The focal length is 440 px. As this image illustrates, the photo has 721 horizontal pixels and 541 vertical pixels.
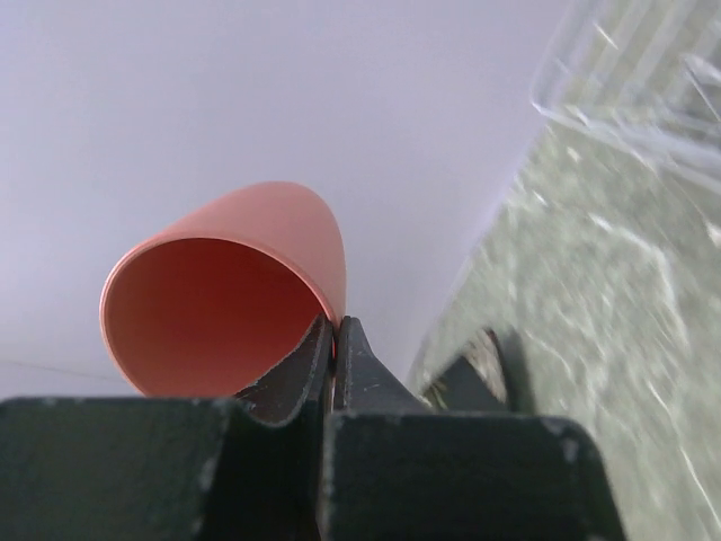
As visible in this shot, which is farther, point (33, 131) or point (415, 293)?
point (415, 293)

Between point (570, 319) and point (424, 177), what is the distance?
0.265 metres

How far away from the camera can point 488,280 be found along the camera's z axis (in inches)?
22.31

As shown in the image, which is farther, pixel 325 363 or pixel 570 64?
pixel 570 64

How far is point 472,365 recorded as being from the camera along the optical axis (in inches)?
20.32

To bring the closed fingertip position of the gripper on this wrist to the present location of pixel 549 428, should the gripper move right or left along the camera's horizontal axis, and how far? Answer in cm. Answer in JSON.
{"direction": "right", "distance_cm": 2.0}

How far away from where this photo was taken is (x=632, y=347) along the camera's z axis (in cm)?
33.1

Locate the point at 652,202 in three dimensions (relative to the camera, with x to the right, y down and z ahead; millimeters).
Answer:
(233, -56, 347)

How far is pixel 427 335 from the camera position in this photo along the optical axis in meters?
0.708

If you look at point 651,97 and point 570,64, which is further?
point 570,64

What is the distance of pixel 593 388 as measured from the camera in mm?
357

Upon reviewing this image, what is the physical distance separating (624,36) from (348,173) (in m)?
0.325

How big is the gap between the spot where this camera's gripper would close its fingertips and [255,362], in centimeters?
5.3

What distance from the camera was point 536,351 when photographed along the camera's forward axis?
17.23 inches

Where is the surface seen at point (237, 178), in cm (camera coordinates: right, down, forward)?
(-15.4, -12.0, 55.7)

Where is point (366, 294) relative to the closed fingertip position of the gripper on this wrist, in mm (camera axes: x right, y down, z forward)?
(18, 15, 519)

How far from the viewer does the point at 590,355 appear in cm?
36.9

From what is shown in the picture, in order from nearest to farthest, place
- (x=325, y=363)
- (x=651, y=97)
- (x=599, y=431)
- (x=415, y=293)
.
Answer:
(x=325, y=363), (x=599, y=431), (x=651, y=97), (x=415, y=293)

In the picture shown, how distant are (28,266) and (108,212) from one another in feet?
0.485

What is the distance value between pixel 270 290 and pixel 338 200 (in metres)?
0.395

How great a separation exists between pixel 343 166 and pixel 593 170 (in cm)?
28.5

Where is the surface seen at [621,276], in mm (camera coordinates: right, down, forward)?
(215, 3, 359)

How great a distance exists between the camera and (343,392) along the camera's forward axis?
0.275 feet

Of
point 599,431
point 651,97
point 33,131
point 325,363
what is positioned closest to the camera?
point 325,363

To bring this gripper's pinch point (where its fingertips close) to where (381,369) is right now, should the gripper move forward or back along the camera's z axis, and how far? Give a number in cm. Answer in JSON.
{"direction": "back", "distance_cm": 5.3}

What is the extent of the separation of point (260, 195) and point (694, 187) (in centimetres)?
31.8

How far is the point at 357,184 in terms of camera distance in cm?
57.6
